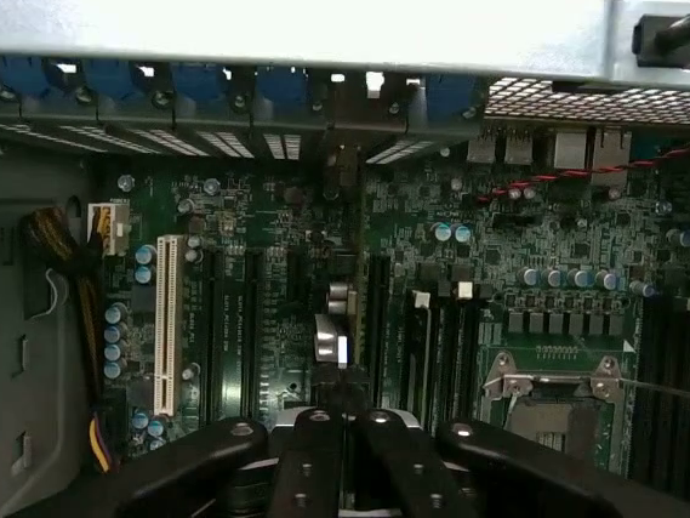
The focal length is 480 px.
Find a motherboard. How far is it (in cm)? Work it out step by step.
Pixel: (491, 308)
Edge pixels: (105, 292), (643, 309)
Size in the image = √((643 - 105)² + (309 - 292)²) = 538 px
Physical size ≈ 27.3 cm
Distance = focal length × physical size / size in the image = 480 × 27.3 / 538 = 24.4 cm
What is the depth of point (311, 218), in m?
0.236
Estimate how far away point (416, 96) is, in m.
0.125
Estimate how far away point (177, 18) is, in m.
0.084
